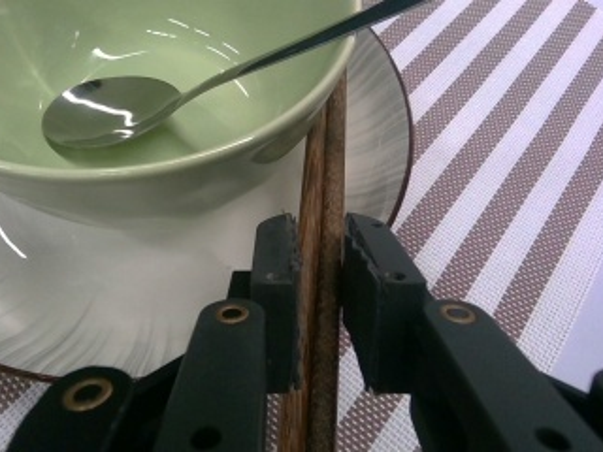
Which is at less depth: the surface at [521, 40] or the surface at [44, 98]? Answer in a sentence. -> The nearer one is the surface at [44, 98].
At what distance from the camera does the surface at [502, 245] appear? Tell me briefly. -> Somewhere near 16.6 cm.
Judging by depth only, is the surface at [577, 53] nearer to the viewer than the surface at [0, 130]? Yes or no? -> No
